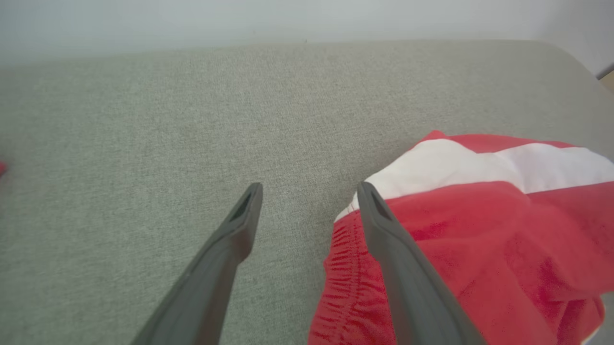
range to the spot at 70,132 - 167mm
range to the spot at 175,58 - 222mm
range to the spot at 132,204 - 148mm
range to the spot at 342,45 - 276mm
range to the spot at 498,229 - 127mm
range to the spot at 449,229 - 123mm
